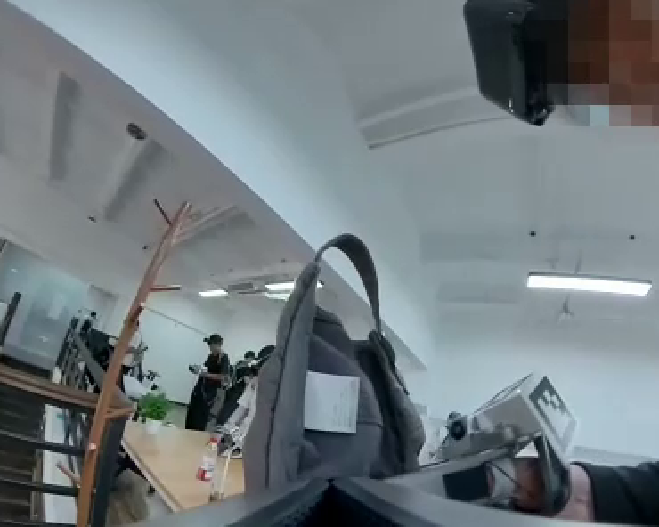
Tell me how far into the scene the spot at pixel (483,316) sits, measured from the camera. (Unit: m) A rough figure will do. ~3.55m
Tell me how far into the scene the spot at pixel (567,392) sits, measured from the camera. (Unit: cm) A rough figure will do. ~246cm
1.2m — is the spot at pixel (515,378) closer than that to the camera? No
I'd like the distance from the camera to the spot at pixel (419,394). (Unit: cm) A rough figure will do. ~337cm
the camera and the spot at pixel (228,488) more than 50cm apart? Yes
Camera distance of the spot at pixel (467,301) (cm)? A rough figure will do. ~362cm
